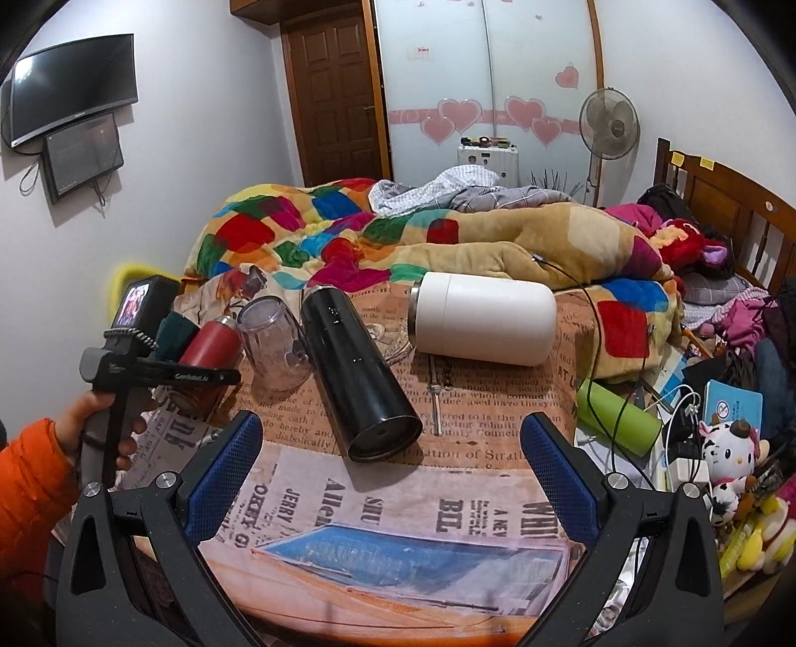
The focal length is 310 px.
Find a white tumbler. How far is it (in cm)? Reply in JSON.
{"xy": [460, 315], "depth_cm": 27.2}
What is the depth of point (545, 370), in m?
0.292
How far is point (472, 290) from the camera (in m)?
0.275
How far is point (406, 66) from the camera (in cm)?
146.3
